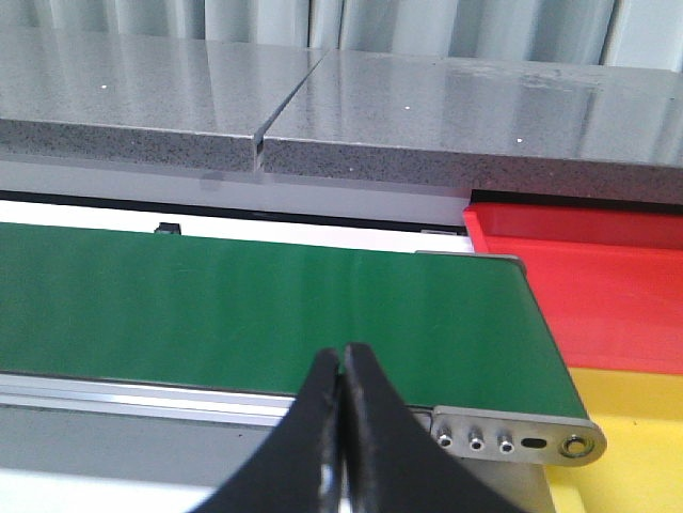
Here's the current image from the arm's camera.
Prompt: What move in the plane normal to the approach direction makes the tool tip face the yellow tray at (x=636, y=406) head-on?
Response: Along its own axes, the gripper should go toward the yellow tray at (x=636, y=406) by 187 millimetres to the right and 146 millimetres down.

Prompt: Along the approach direction, how far is the yellow tray at (x=636, y=406) past the fingertips?
Response: Looking down the gripper's axis, the fingertips are behind the yellow tray at (x=636, y=406) by 186 millimetres.

